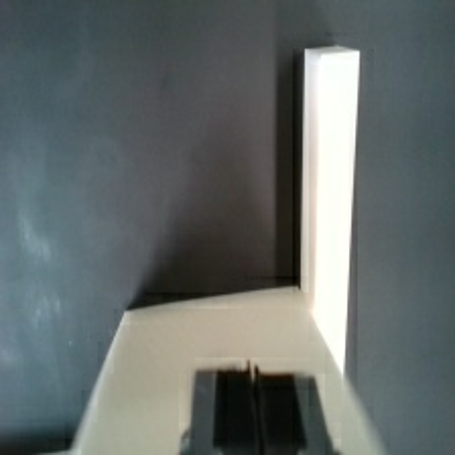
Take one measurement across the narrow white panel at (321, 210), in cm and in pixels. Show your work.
Real size ≈ 3.3 cm
Edges: (301, 210), (352, 211)
Size in pixels = sqrt((352 - 301)^2 + (211 - 210)^2) = 51 px
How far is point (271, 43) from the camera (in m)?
0.193
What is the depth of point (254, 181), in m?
0.208
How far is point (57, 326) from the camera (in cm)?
21.5
